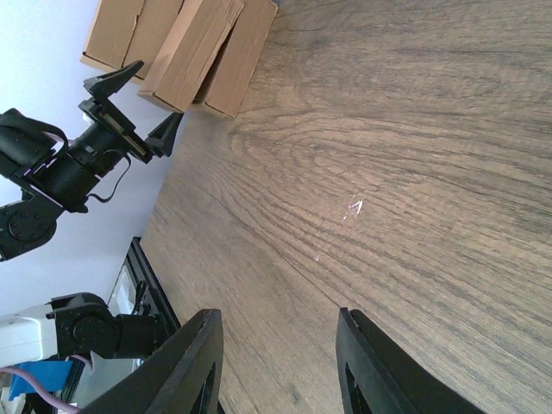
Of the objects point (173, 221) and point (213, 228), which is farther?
point (173, 221)

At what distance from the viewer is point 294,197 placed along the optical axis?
1.193 feet

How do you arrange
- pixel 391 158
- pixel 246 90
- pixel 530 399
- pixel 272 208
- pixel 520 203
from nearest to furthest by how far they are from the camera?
pixel 530 399
pixel 520 203
pixel 391 158
pixel 272 208
pixel 246 90

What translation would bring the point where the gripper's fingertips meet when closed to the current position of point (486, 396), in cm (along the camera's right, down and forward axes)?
(11.8, 7.3, 9.4)

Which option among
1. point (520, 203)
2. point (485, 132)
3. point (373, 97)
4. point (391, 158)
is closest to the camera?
point (520, 203)

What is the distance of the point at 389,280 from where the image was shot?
253mm

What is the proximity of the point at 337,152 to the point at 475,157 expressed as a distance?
0.425 feet

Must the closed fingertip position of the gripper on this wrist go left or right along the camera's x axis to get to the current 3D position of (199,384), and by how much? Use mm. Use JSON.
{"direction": "left", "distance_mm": 19}

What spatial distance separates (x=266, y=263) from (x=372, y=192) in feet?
0.481

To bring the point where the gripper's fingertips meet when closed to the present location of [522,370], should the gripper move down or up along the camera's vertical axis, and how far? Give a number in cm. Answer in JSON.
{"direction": "down", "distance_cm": 5.4}

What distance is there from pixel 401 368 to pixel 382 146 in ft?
0.833

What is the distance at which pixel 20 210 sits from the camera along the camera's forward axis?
0.391 m

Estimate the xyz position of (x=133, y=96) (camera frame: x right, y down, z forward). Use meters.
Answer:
(-0.287, -0.225, 0.680)

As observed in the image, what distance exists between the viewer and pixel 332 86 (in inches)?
14.30

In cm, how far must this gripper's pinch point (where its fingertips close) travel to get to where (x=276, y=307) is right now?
25.5

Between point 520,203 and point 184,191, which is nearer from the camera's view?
point 520,203

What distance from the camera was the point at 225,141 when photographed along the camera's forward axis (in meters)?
0.529

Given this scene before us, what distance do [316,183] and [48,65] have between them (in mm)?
562

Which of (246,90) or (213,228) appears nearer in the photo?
(213,228)

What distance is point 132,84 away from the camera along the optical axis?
26.52 inches

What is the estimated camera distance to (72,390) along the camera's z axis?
2.749 ft

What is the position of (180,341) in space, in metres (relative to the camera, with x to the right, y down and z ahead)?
(-0.020, 0.029, 0.072)

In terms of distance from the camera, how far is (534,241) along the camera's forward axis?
190 millimetres

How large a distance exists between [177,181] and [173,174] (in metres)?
0.030

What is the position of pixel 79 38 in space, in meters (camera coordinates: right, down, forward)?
(-0.354, -0.307, 0.605)

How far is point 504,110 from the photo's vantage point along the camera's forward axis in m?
0.221

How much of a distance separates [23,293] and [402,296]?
0.768 meters
